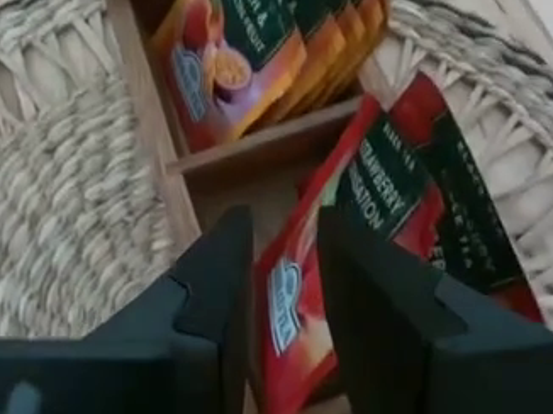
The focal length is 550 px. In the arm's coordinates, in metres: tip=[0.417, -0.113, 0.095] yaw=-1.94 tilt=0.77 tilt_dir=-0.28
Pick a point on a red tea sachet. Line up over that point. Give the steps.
Red tea sachet: pixel (367, 202)
Spot straight below the gripper: (285, 260)
Error right in the image ≈ 0.021 m
Error up in the image ≈ 0.011 m
Image right, in the arm's axes = (cos(yaw), sin(yaw)) = (cos(-1.94), sin(-1.94)) = (-0.361, -0.933)
Image up, in the arm's axes = (-sin(yaw), cos(yaw)) = (0.933, -0.361)
Move = error right × image right + error up × image up = 0.021 × (-0.361, -0.933) + 0.011 × (0.933, -0.361) = (0.003, -0.024) m
New position = tip + move = (0.417, -0.113) + (0.003, -0.024) = (0.420, -0.137) m
Distance to move = √(0.003² + (-0.024)²) = 0.024 m
Lined up to begin with (within 0.02 m)? 0.024 ≥ 0.02, so no
